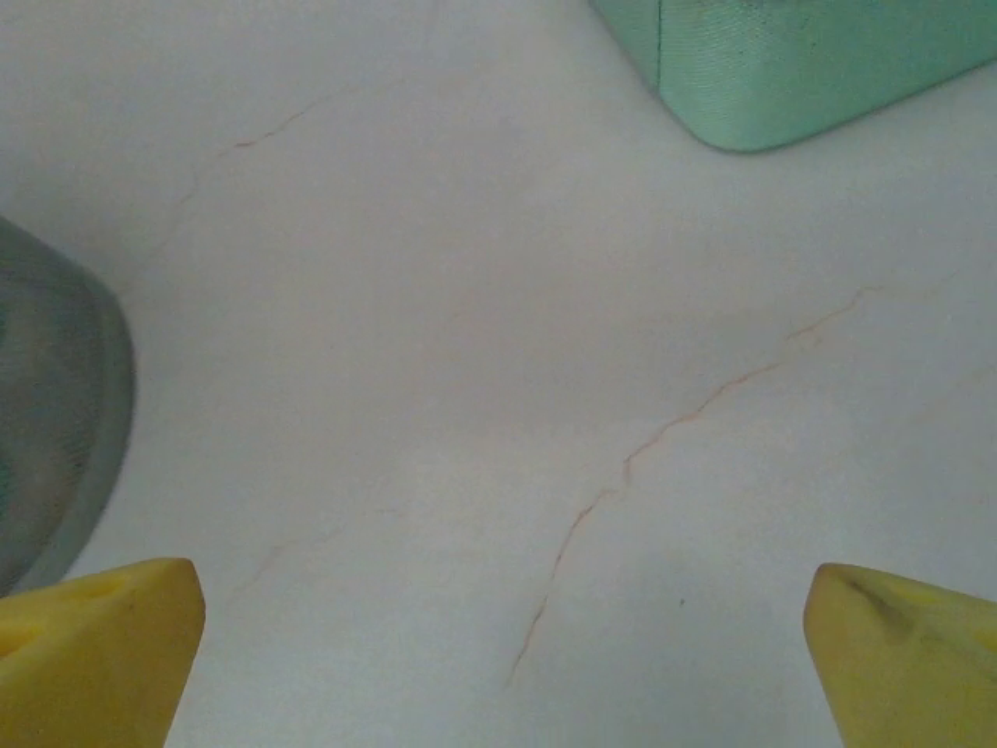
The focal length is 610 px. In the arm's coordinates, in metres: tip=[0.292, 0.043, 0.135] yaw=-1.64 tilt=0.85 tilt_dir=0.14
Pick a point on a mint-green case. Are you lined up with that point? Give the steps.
Mint-green case: pixel (756, 74)
Going straight down, the gripper lands at: (587, 600)
Offset right in the picture ≈ 0.070 m
Offset up in the picture ≈ 0.168 m
Picture right, in the arm's axes = (cos(yaw), sin(yaw)) = (cos(-1.64), sin(-1.64)) = (-0.069, -0.998)
Picture up, in the arm's axes = (-sin(yaw), cos(yaw)) = (0.998, -0.069)
Move = offset right × picture right + offset up × picture up = 0.070 × (-0.069, -0.998) + 0.168 × (0.998, -0.069) = (0.163, -0.081) m
New position = tip + move = (0.292, 0.043) + (0.163, -0.081) = (0.455, -0.038) m
Length of the move = √(0.163² + (-0.081)²) = 0.182 m
Lined up (within 0.02 m)? 0.182 ≥ 0.02, so no
